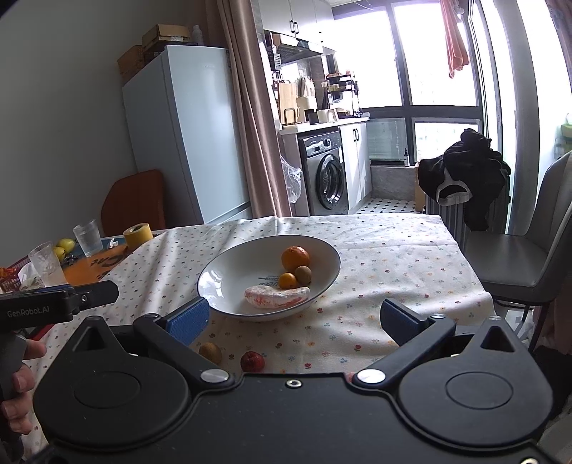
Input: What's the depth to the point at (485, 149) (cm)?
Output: 93.2 centimetres.
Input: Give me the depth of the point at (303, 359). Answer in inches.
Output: 10.5 inches.
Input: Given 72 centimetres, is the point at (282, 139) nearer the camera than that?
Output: No.
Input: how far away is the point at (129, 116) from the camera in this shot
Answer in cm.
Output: 120.0 centimetres.
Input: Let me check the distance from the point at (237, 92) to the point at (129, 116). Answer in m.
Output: 0.650 metres.
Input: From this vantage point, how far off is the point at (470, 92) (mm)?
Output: 1935 millimetres.
